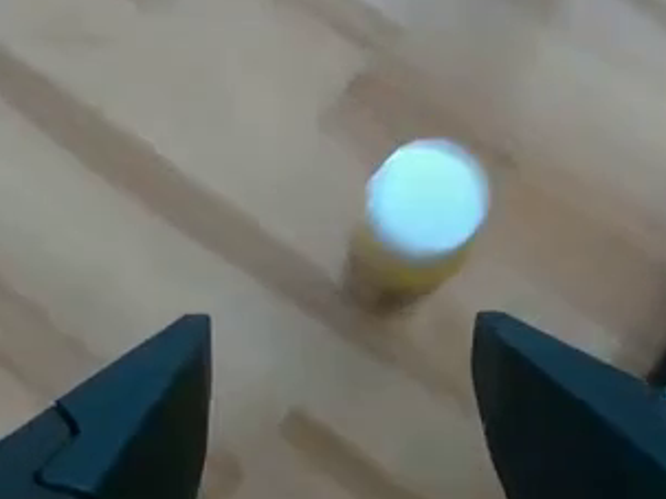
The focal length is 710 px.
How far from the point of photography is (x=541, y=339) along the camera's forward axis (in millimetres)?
97

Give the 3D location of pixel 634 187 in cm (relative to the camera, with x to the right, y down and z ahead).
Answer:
(11.2, -2.3, 27.3)

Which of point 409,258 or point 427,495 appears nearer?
point 409,258

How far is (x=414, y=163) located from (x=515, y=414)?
8.8 cm

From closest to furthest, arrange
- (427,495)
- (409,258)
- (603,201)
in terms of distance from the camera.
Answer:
(409,258) → (427,495) → (603,201)

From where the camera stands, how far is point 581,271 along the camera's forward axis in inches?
10.48

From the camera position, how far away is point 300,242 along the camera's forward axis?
0.27m

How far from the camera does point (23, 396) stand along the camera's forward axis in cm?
25.3

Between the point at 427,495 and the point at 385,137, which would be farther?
the point at 385,137

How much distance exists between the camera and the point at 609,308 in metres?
0.26

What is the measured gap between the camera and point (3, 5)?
0.29 m

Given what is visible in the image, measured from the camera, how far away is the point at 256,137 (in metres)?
0.28

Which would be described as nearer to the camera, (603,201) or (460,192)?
(460,192)

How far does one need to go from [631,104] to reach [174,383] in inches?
9.81

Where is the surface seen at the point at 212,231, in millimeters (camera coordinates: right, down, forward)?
(-46, -7, 267)

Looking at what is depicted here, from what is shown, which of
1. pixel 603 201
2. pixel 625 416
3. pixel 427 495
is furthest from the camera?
pixel 603 201

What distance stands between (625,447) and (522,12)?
0.820 feet

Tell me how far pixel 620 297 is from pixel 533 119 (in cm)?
7.4

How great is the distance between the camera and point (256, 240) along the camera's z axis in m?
0.27

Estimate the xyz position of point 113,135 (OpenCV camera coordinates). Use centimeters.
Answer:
(-8.6, -4.5, 27.5)

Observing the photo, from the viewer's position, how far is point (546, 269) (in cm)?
26.6

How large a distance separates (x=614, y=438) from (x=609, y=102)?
0.772ft

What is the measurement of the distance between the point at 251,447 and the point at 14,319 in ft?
0.33
